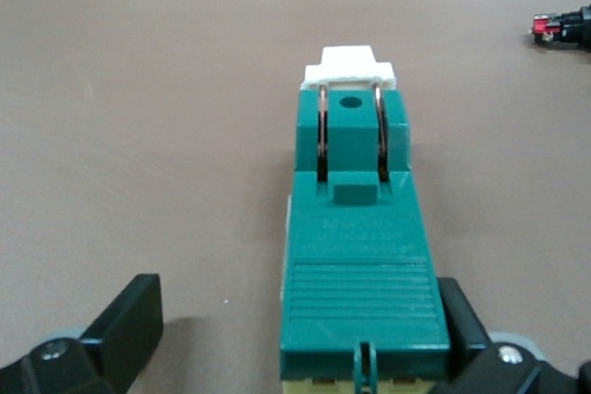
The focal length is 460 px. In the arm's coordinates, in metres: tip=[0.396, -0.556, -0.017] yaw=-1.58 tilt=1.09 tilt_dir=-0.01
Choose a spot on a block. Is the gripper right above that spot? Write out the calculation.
Block: at (357, 231)
Spot straight below the gripper: (295, 302)
Offset right in the image ≈ 0.021 m
Offset up in the image ≈ -0.002 m
Image right, in the arm's axes = (cos(yaw), sin(yaw)) = (cos(-1.58), sin(-1.58)) = (-0.009, -1.000)
Image up, in the arm's axes = (-sin(yaw), cos(yaw)) = (1.000, -0.009)
Move = offset right · image right + offset up · image up = 0.021 · (-0.009, -1.000) + (-0.002) · (1.000, -0.009) = (-0.002, -0.021) m
Target = tip + move = (0.396, -0.556) + (-0.002, -0.021) = (0.394, -0.577) m
Length of the move = √((-0.002)² + (-0.021)²) = 0.021 m
Lined up (within 0.02 m)? 0.021 ≥ 0.02, so no
